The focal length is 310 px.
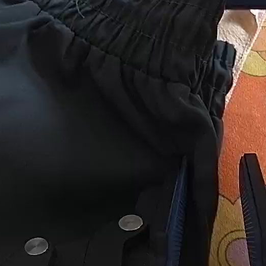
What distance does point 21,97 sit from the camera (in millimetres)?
125

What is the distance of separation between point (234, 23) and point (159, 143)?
142 mm

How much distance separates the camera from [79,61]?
0.134 metres

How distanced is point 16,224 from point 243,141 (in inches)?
5.05

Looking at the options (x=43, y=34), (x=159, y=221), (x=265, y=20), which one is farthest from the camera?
(x=265, y=20)

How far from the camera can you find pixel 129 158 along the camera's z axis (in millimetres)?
128

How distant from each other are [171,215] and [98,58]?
74 mm

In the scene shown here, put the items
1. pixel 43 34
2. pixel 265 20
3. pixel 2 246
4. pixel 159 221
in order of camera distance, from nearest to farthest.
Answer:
pixel 159 221 < pixel 2 246 < pixel 43 34 < pixel 265 20

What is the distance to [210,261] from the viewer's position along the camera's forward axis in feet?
0.450

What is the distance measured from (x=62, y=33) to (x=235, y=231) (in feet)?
0.411

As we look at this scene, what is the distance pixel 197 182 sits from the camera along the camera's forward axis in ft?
0.399

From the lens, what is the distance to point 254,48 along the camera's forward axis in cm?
21.3

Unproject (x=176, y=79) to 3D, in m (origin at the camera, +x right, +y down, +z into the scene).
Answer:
(0.017, -0.021, 0.122)

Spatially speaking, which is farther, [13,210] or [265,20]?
[265,20]

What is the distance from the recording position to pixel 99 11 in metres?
0.137

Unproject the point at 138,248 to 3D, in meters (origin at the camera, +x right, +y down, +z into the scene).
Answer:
(0.000, 0.030, 0.077)

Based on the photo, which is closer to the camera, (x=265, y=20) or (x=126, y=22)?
(x=126, y=22)

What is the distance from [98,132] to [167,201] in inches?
1.92

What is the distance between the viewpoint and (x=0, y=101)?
0.397 feet

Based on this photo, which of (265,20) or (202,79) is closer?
(202,79)

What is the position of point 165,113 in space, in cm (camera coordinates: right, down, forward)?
(1.3, -0.8, 12.3)

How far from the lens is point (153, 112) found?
126 mm
